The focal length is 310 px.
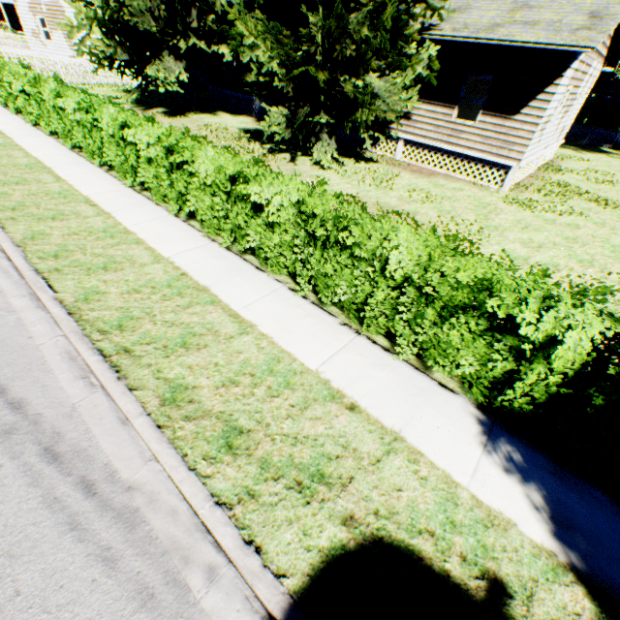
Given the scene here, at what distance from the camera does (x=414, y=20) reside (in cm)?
988

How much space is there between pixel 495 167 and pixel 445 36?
16.4 ft

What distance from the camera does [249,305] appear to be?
5410 mm

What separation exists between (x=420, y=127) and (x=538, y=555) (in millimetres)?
15146

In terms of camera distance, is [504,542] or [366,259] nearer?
[504,542]

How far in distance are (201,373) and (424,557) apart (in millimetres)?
3205

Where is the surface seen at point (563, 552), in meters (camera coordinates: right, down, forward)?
(2.48, 2.38, 3.04)

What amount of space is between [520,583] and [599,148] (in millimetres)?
33551

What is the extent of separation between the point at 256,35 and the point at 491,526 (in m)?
14.4

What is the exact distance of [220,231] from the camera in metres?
7.61

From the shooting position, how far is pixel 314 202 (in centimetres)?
520

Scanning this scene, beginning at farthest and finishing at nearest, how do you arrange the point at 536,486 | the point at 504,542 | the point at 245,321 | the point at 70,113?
the point at 70,113, the point at 245,321, the point at 536,486, the point at 504,542

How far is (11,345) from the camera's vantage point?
4391mm

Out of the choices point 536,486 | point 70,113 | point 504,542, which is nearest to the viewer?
point 504,542

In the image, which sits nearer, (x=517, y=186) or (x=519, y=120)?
(x=519, y=120)

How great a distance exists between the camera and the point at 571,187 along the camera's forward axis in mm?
14266

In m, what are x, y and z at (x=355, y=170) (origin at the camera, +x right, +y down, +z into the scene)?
(1.87, -5.82, 12.88)

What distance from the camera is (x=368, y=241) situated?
14.0 feet

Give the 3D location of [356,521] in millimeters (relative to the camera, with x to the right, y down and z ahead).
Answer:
(463, 2086, 3055)

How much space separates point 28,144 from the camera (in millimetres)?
10836

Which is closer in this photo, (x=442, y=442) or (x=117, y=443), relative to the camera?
(x=117, y=443)

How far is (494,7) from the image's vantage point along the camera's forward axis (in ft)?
38.7

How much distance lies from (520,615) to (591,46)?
13183mm
